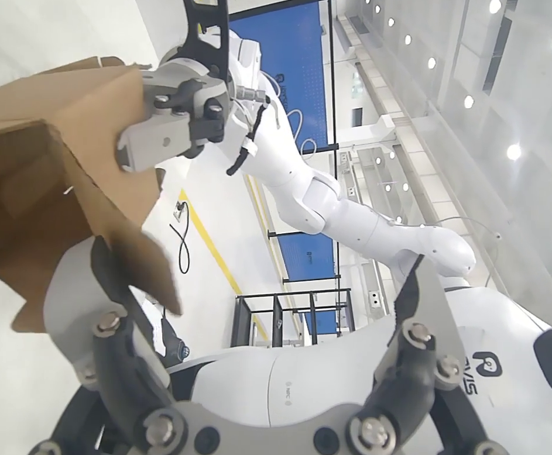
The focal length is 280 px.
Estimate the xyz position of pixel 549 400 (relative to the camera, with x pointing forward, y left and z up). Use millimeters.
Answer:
(307, -335, -210)

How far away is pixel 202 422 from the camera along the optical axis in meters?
0.06

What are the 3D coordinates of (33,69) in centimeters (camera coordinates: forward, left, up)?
(27.7, 25.1, 16.5)

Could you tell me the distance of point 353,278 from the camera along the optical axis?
519.7cm

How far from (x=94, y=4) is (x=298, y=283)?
4.43 m

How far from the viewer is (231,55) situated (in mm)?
275

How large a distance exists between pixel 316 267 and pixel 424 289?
4368 millimetres

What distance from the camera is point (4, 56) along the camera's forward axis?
0.24 meters

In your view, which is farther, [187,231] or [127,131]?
[187,231]

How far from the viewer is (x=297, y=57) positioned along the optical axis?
2.71m

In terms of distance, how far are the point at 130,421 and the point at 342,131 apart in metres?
6.61

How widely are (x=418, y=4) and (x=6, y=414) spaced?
7090 mm

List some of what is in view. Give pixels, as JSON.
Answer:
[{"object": "carton", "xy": [0, 188]}]

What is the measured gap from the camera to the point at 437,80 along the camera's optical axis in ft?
16.83

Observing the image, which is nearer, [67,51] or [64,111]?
[64,111]

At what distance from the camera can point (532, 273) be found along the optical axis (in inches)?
147.83

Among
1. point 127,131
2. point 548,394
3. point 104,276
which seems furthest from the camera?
point 548,394

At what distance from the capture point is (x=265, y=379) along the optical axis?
489 mm
